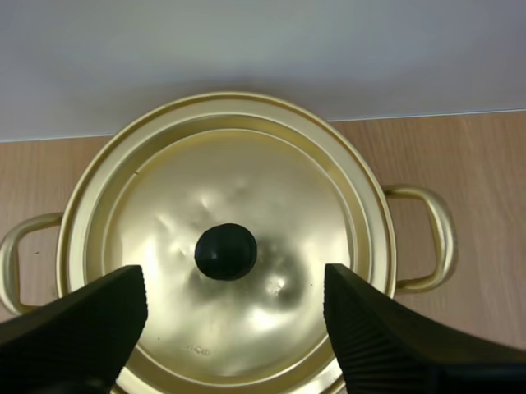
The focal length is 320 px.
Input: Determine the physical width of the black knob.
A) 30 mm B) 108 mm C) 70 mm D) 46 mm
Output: A)
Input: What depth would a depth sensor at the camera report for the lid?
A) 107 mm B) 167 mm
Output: B)
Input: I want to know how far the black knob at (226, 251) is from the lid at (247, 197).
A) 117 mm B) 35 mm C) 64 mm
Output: B)
